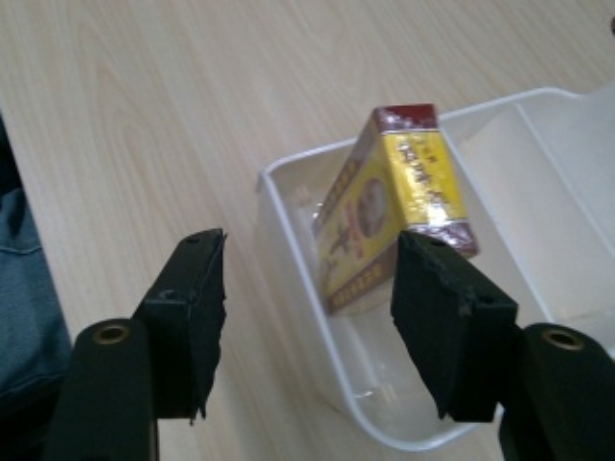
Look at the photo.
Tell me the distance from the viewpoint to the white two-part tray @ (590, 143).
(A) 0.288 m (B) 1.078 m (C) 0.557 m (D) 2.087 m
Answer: A
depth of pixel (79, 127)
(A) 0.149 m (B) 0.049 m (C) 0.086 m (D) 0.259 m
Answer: D
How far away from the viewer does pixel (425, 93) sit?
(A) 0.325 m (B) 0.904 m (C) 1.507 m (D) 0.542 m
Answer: A
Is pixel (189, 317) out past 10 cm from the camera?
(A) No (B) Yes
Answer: A
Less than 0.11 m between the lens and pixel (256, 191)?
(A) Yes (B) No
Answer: B
